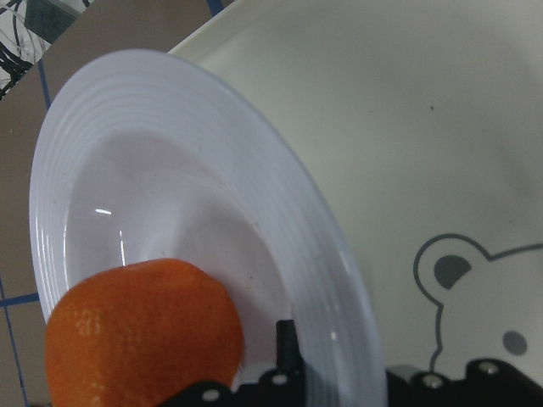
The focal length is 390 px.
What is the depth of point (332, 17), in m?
0.203
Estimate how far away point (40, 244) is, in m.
0.222
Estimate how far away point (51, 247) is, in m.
0.219
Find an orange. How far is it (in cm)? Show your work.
Pixel: (145, 340)
Endpoints: (45, 355), (238, 316)
Size in pixels = √((238 - 45)² + (355 - 316)²) = 197 px
Physical size ≈ 7.9 cm
Depth = focal length · physical size / size in pixels = 390 · 7.9 / 197 = 15.6 cm
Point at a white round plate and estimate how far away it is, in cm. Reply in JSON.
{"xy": [170, 111], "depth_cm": 15.2}
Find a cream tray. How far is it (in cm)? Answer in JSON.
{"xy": [407, 127], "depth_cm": 18.7}
